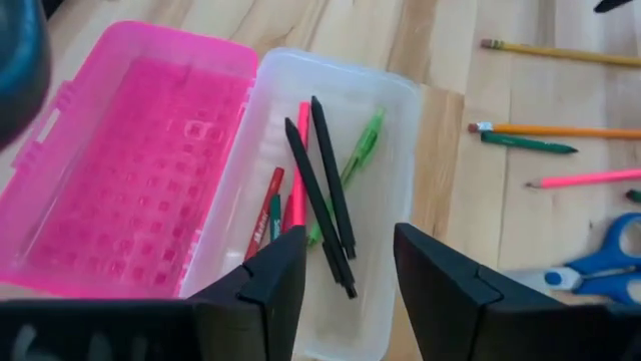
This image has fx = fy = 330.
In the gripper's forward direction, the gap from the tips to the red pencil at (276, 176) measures 145 millimeters.
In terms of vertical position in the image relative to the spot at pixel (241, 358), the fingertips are further up.
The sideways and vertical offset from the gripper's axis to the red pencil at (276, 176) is 47 millimeters to the left and 27 millimeters down.
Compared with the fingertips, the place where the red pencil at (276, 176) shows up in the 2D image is higher.
